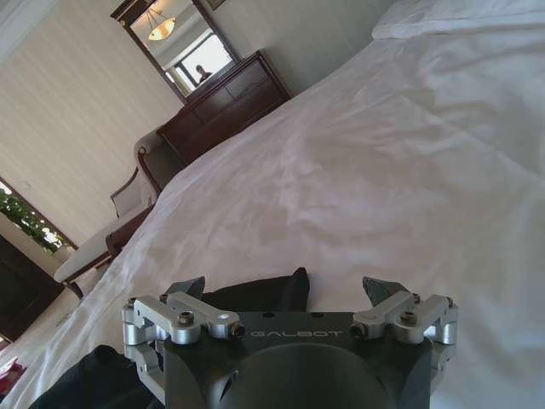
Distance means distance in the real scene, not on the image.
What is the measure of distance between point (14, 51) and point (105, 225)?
6.495 ft

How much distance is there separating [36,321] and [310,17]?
4.607 m

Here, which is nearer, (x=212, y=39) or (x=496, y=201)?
(x=496, y=201)

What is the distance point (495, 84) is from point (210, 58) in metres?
3.086

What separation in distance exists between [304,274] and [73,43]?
374.1 centimetres

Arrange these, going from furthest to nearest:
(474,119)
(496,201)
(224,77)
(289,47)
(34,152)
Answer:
1. (34,152)
2. (289,47)
3. (224,77)
4. (474,119)
5. (496,201)

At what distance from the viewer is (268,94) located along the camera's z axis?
9.237 feet

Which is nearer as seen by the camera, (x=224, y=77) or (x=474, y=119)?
(x=474, y=119)

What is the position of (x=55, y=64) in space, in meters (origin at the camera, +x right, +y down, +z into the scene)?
(-2.083, -1.404, 3.239)

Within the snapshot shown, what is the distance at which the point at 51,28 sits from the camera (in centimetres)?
309.8

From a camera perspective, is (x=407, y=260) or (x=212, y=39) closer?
(x=407, y=260)

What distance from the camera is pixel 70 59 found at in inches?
126.43

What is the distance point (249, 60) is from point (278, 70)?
20.86 inches

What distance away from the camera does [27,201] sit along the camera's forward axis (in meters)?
3.947

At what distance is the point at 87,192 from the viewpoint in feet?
12.650

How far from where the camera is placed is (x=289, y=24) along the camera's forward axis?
2.980 meters

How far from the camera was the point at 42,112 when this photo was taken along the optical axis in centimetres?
346.5

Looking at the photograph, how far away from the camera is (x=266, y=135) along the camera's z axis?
3.289ft

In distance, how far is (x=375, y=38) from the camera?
4.255 ft

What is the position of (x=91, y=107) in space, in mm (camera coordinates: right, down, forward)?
(-1823, -1029, 3415)

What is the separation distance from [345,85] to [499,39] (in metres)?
0.409

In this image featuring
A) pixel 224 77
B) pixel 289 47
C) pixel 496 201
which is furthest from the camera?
pixel 289 47

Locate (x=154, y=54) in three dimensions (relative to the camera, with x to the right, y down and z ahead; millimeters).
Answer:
(-1072, -1447, 3123)
